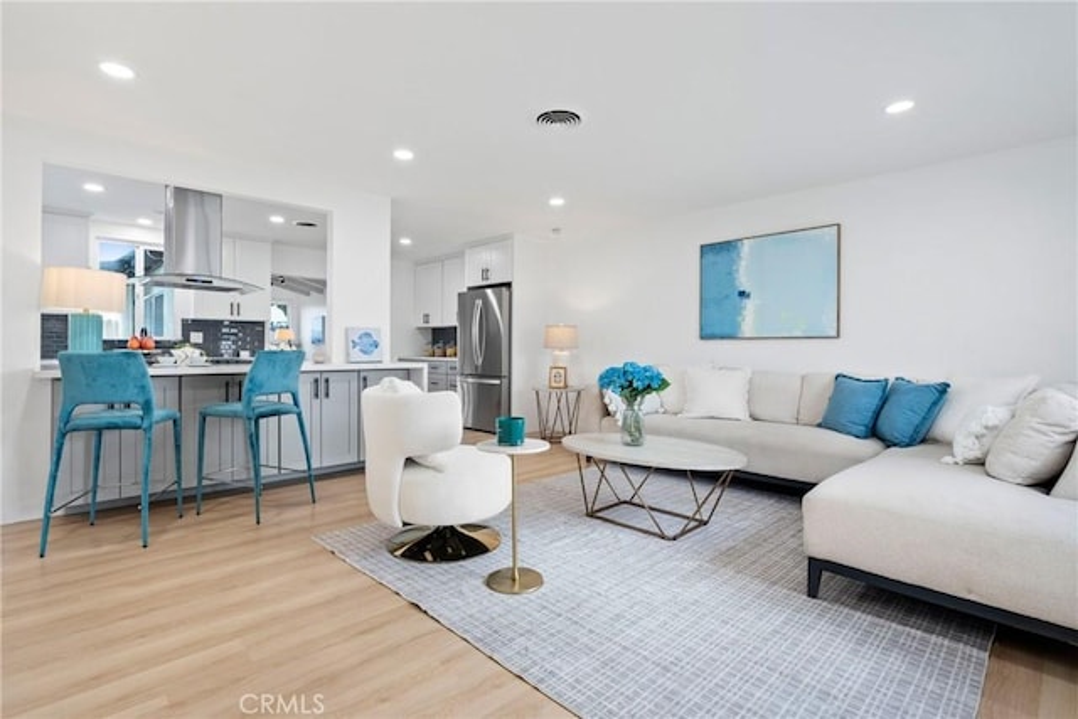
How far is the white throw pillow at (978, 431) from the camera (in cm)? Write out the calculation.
Edge pixels: (943, 461), (1012, 406)
Actual size ≈ 43.1 cm
Apparent size = √((1012 − 943)² + (461 − 406)²) = 88 px
Focal length ≈ 520 px
Depth = focal length × actual size / apparent size = 520 × 43.1 / 88 = 254.7 cm
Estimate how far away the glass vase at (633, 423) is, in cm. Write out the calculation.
Edge pixels: (630, 401), (633, 447)
Actual size ≈ 26.7 cm
Apparent size = √((633 − 630)² + (447 − 401)²) = 46 px
Depth = focal length × actual size / apparent size = 520 × 26.7 / 46 = 301.8 cm
